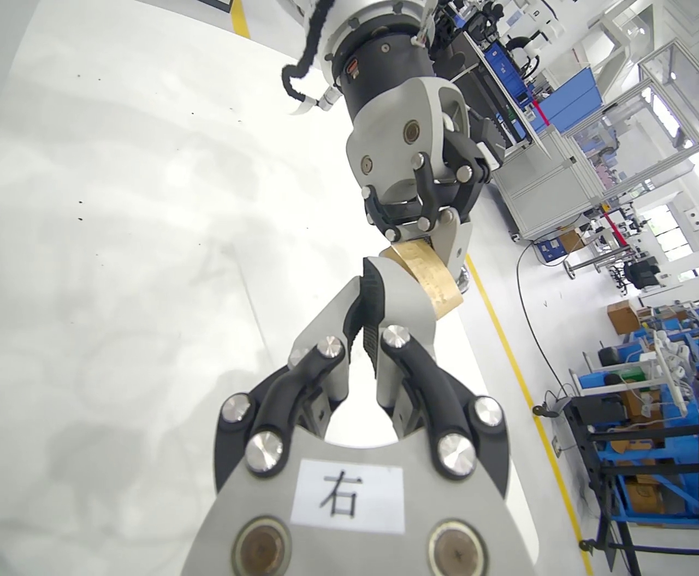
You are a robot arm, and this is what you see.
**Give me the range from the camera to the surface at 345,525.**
~5.3 centimeters

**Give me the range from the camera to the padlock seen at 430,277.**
~14.9 centimeters

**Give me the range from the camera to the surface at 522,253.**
~300.4 centimeters

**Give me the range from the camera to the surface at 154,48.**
~34.3 centimeters

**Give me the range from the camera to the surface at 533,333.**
~239.2 centimeters

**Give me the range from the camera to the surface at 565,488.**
~173.0 centimeters

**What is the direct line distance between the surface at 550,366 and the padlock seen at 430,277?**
~291.9 centimeters

